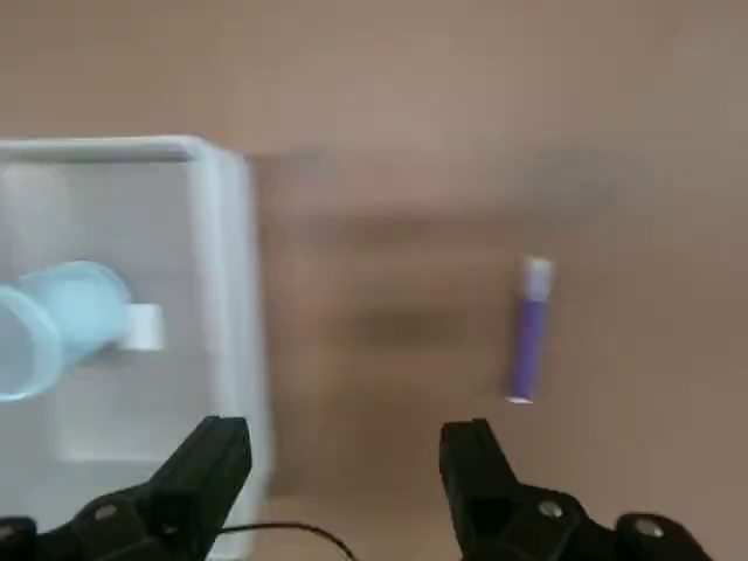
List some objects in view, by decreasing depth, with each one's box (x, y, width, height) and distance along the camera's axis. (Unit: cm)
1. white block: [120, 304, 45, 47], 41.6 cm
2. white plastic bin: [0, 137, 273, 392], 38.7 cm
3. purple marker: [507, 257, 46, 147], 38.1 cm
4. light blue cup: [0, 262, 131, 140], 32.3 cm

